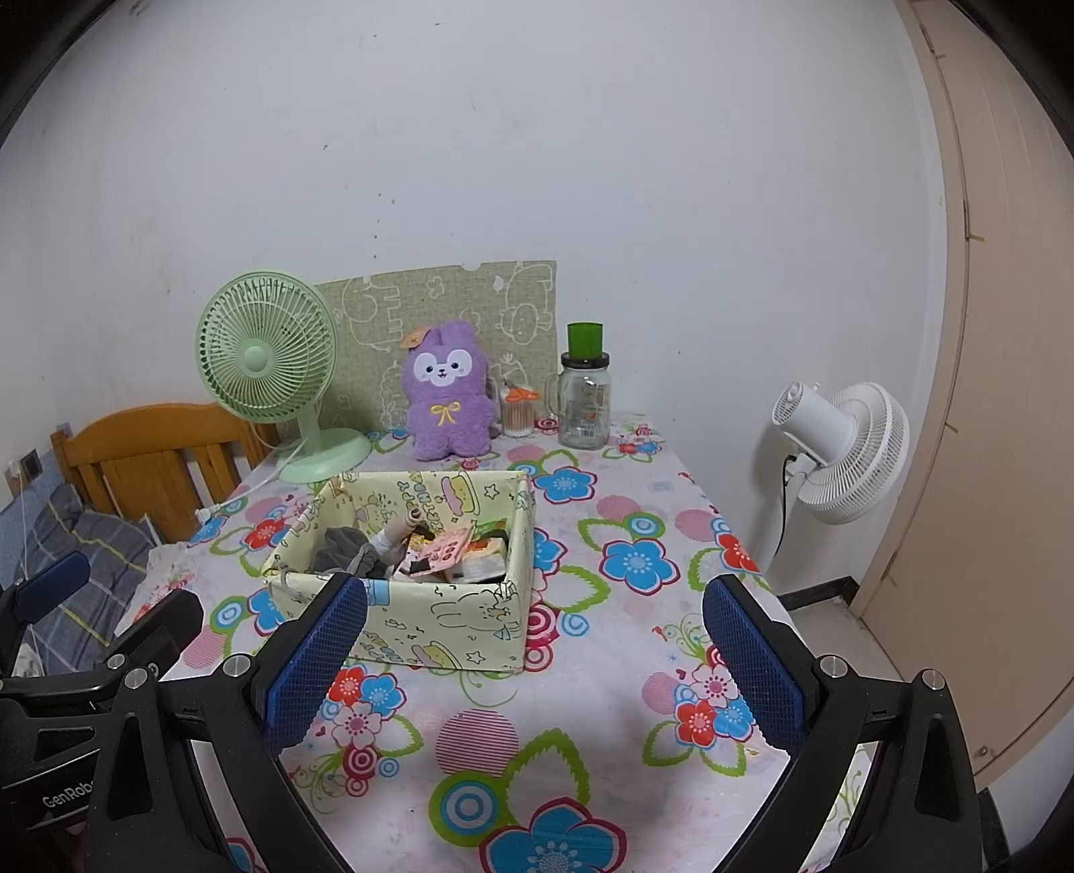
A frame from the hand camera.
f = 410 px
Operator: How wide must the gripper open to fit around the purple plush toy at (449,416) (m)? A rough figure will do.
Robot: Approx. 0.12 m.
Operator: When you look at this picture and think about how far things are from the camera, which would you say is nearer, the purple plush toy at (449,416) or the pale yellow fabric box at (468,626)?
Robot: The pale yellow fabric box.
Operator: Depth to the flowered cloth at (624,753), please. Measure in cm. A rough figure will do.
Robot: Approx. 22 cm.
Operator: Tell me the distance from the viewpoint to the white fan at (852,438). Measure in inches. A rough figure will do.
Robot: Approx. 23 in.
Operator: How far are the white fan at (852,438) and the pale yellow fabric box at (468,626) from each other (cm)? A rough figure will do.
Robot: Approx. 71 cm.
